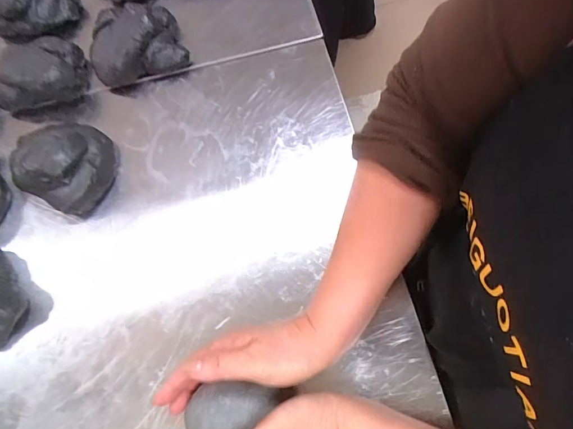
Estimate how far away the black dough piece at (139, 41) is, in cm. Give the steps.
Opposite edges: (89, 57), (179, 30)
Physical span ≈ 10.7 cm
Span in the image = √((179 − 89)² + (57 − 30)²) = 94 px
Focal length ≈ 410 px
Distance = focal length × physical span / span in the image = 410 × 10.7 / 94 = 46.7 cm
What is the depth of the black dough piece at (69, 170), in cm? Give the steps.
Opposite edges: (9, 169), (118, 169)
Physical span ≈ 11.2 cm
Span in the image = 118 − 9 = 109 px
Distance = focal length × physical span / span in the image = 410 × 11.2 / 109 = 42.1 cm
